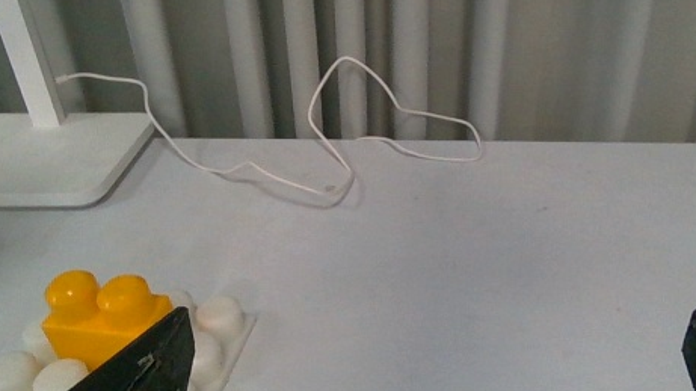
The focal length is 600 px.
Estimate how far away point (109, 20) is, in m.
0.600
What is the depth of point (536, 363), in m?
0.348
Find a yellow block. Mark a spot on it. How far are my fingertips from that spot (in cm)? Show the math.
Where the fingertips would meet: pixel (425, 323), depth ≈ 10.0 cm
Yellow block: pixel (94, 323), depth ≈ 30.3 cm
Ahead = object depth - fingertip depth = 30.3 - 10.0 = 20.3 cm
Right of the fingertips ≈ -15.1 cm
Down from the fingertips ≈ 4.6 cm
Straight-line distance = √(ahead² + right² + down²) = √(20.3² + (-15.1)² + 4.6²) = 25.7 cm
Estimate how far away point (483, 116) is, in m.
0.606
